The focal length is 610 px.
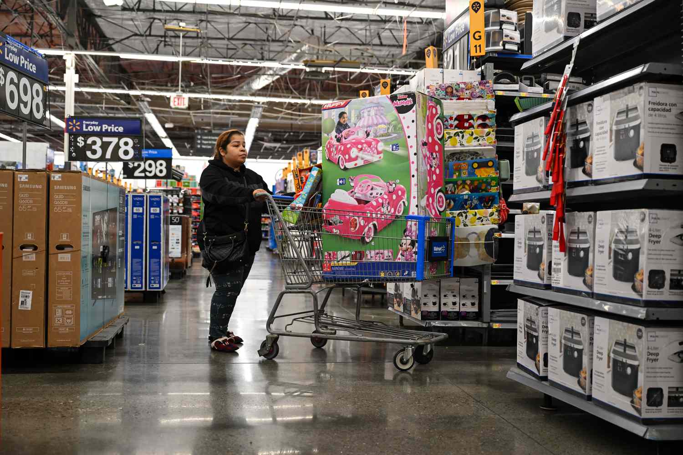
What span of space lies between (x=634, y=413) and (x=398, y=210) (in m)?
1.98

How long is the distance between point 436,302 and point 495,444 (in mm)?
2449

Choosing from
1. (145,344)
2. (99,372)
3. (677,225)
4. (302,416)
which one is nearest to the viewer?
(677,225)

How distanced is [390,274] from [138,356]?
185cm

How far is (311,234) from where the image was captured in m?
4.08

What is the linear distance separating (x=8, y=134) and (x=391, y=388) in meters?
28.9

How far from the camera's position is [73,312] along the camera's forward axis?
3721mm

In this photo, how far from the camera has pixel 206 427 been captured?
8.90 ft

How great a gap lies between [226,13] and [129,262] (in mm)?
7325

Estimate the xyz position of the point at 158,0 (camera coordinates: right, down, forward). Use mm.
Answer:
(-3953, -4908, 13242)

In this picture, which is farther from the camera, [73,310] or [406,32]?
[406,32]

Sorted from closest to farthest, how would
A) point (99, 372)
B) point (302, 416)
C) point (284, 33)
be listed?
point (302, 416), point (99, 372), point (284, 33)

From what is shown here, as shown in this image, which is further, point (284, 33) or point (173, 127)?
point (173, 127)

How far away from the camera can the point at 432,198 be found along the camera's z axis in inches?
162

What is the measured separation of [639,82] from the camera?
7.72ft

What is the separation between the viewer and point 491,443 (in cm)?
256

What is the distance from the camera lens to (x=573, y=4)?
2.94 meters

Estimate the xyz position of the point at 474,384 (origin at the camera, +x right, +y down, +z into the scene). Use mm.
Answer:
(784, 930, 3619)

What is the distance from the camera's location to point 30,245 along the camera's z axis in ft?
12.1

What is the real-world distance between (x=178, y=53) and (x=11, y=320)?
14308 mm

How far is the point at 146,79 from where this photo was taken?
18.5m

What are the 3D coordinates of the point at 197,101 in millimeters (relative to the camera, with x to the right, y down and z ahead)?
(-4904, -4300, 20844)

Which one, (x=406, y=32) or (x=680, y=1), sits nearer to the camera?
(x=680, y=1)
